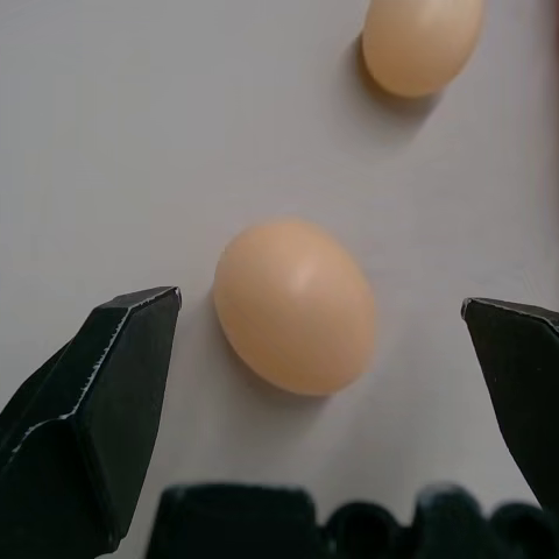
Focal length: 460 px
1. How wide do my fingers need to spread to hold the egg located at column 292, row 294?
3.5 cm.
